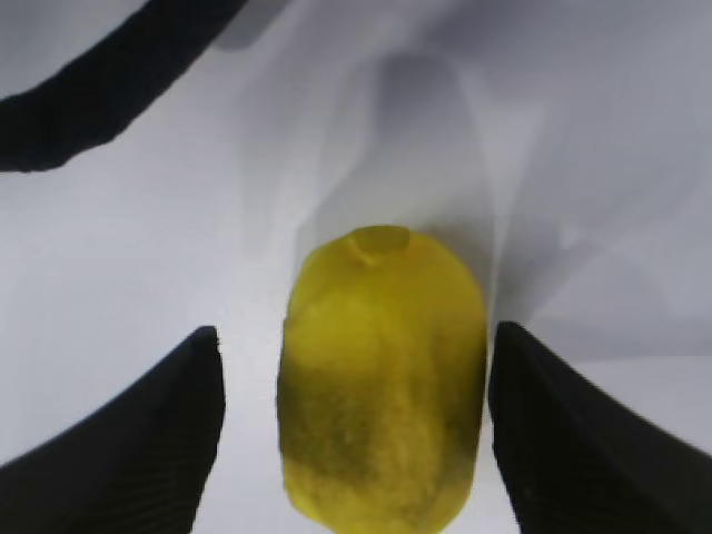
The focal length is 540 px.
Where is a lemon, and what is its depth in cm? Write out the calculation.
Location: (383, 377)
Opposite edges: (278, 379), (484, 379)
Size in pixels = 484 − 278 = 206 px
Actual size ≈ 3.9 cm
Distance = focal length × actual size ÷ size in pixels = 540 × 3.9 ÷ 206 = 10.2 cm
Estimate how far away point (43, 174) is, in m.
0.157
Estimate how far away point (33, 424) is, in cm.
18.0
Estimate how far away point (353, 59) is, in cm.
12.6
